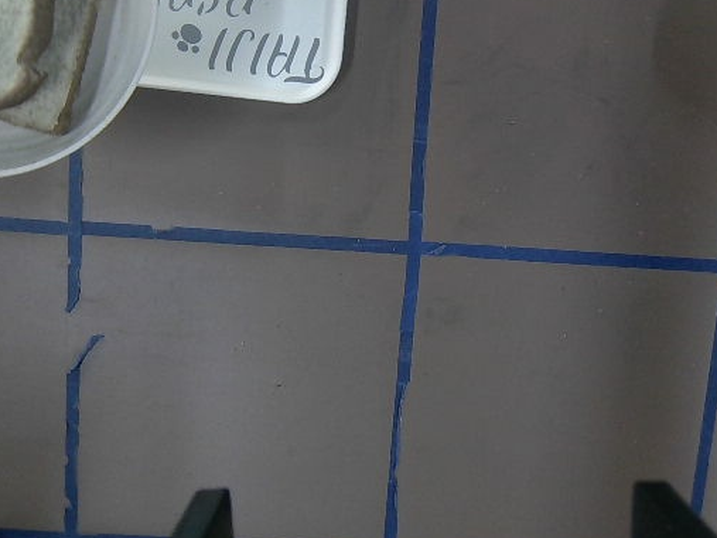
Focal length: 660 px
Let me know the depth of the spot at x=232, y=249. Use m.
Around 0.479 metres
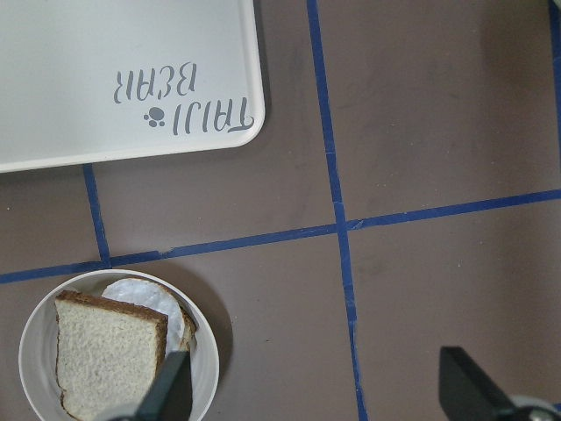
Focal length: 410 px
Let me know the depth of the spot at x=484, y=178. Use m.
Around 0.416 metres
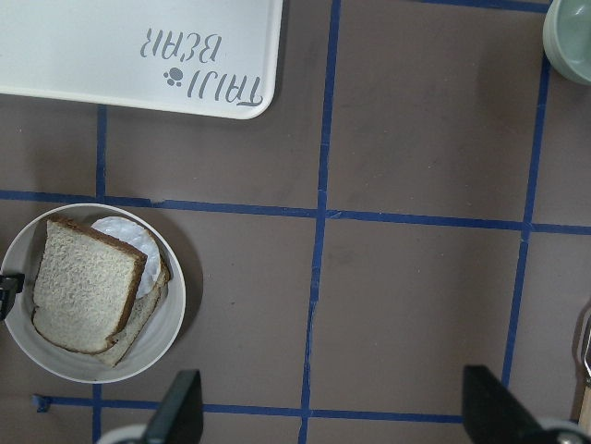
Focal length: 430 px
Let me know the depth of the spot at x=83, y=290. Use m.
Around 0.446 metres
